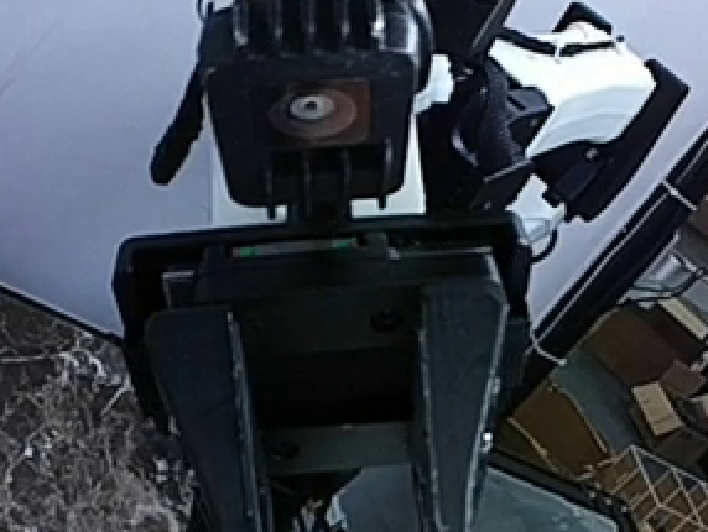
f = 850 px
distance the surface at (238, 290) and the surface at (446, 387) Around 5.7 cm, point to point.
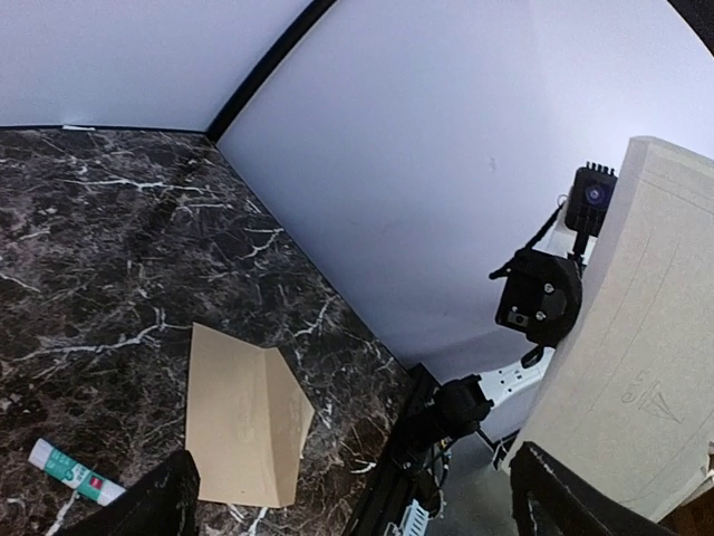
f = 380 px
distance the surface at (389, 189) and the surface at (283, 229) Around 23.0 cm, point to point.
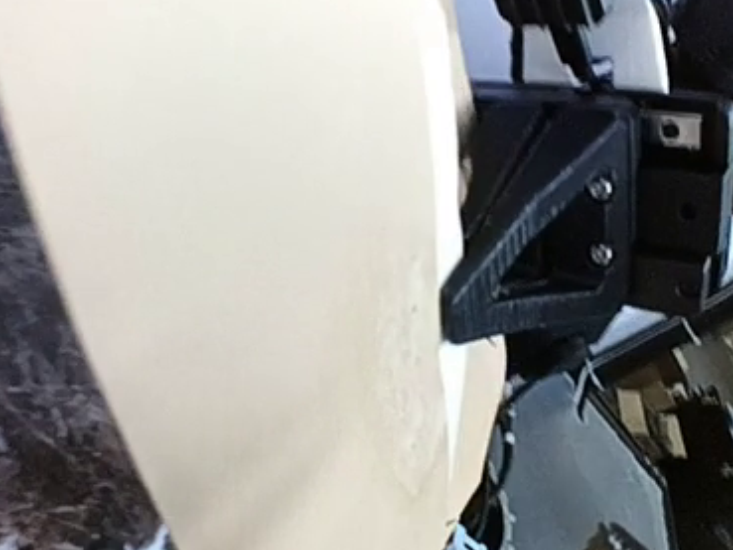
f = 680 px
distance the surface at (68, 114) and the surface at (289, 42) Around 4.1 cm, point to point.
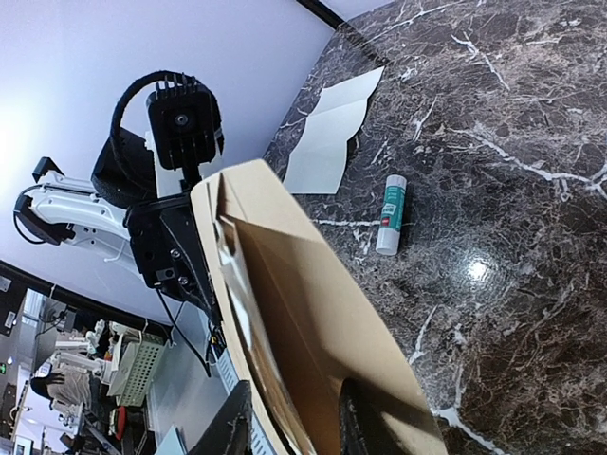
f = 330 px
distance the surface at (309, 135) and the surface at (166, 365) Around 69.8 cm, point to point.
